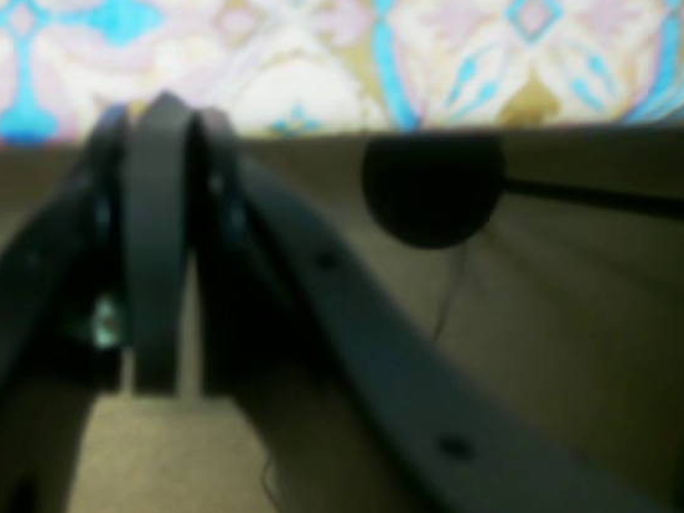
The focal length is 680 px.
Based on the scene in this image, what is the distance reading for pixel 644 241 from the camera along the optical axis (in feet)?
4.091

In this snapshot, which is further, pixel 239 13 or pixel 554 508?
pixel 239 13

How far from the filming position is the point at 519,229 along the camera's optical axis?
3.720 ft

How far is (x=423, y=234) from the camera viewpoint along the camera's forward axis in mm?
1046

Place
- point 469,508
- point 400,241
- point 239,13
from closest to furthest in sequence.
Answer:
point 469,508
point 239,13
point 400,241

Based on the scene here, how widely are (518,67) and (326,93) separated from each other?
51mm

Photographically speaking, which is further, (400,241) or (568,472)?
(400,241)

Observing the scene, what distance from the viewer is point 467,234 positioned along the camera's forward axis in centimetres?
106.2

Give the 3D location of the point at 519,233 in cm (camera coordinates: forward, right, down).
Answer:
(113.5, 25.9, -3.9)

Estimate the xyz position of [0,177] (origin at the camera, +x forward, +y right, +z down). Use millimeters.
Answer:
(783, -426, -97)

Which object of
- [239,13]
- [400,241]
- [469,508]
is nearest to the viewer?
[469,508]

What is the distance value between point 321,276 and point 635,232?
4.071ft

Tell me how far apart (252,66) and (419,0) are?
4.4 centimetres

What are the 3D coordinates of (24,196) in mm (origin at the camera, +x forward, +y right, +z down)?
(803, -402, -74)

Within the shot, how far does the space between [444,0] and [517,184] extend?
36.33 inches

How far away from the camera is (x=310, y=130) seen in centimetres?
16.0

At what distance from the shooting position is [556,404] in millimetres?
1239

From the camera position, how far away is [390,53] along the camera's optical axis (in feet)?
0.537

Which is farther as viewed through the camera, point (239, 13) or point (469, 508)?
point (239, 13)

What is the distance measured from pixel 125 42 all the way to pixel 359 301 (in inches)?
3.51

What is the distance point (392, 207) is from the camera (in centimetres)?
101.4

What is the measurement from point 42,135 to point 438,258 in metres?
0.968

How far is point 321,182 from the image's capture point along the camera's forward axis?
38.44 inches
